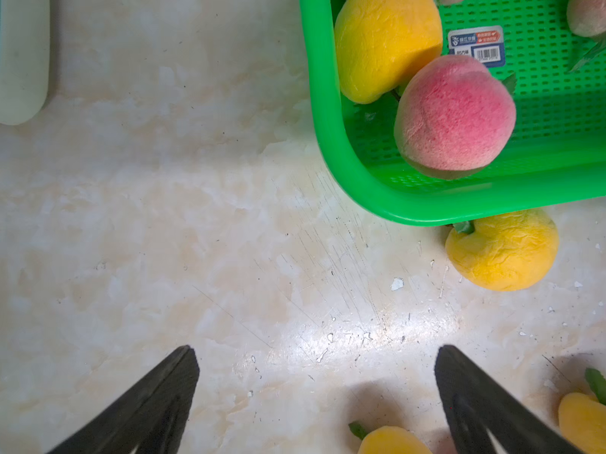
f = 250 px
If an object at the centre and the pink peach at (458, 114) were listed from left to right, would the pink peach be listed after or before the centre object?
a. before
b. after
b
Which half, top or bottom, does the pink peach occupy after the frame is given a three-quarter turn clockwise?
a. top
b. bottom
a
With the gripper at the image centre, which of its sides is more likely to bump the green basket at (591, 142), left or right?
a. left
b. right
b
